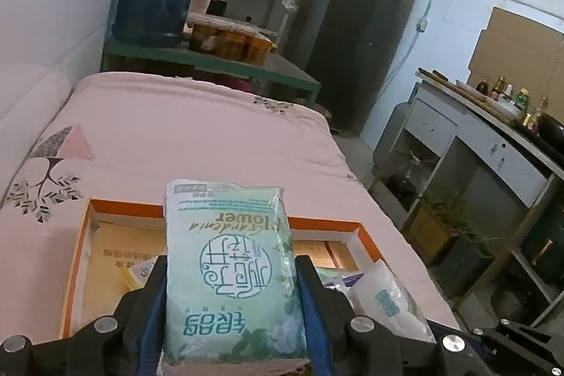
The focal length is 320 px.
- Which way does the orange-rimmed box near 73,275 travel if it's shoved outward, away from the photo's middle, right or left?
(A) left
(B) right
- A
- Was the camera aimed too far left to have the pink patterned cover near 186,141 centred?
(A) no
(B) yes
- A
